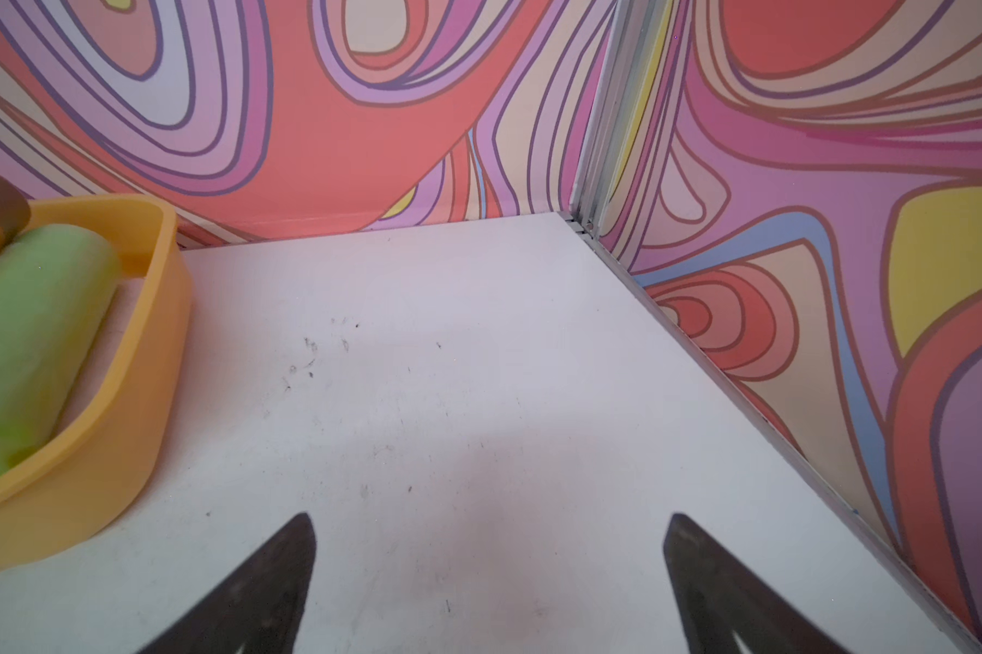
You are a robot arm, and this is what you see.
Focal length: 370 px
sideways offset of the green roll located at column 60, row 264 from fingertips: left by 23.4 centimeters
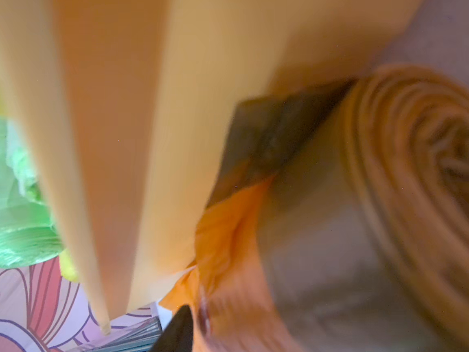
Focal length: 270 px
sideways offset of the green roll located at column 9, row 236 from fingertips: left by 13.1 centimeters
